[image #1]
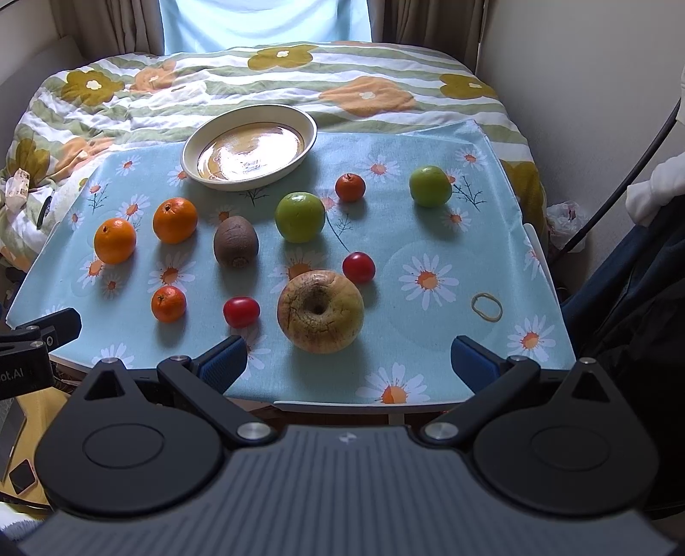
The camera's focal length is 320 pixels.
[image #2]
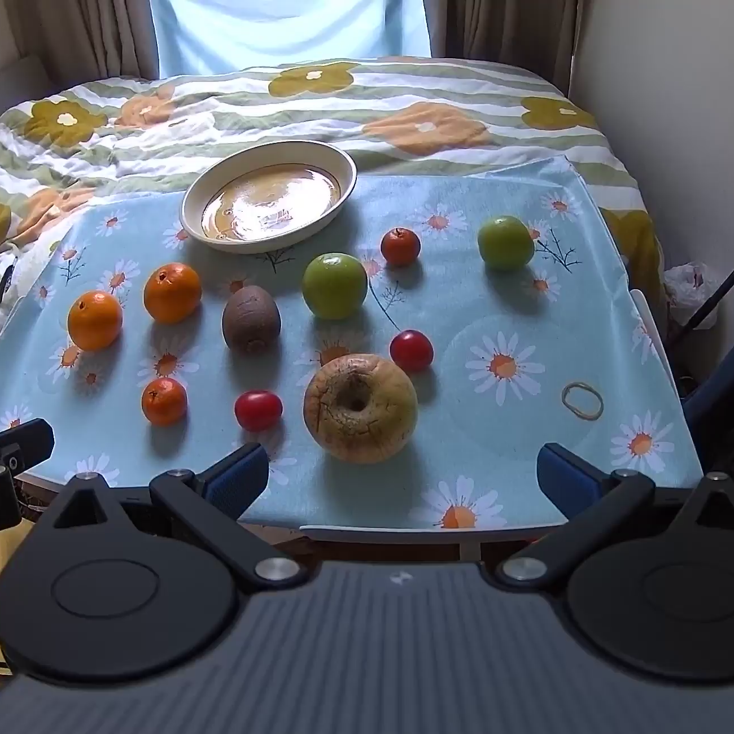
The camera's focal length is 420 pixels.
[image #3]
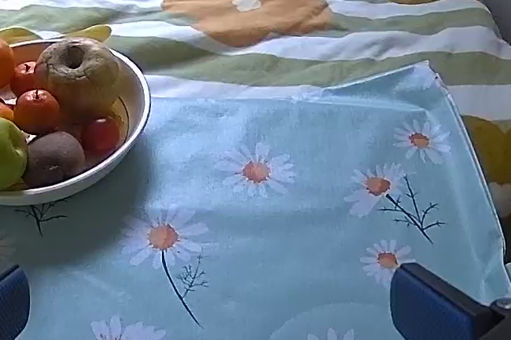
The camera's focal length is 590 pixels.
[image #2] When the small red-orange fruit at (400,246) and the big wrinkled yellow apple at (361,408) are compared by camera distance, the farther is the small red-orange fruit.
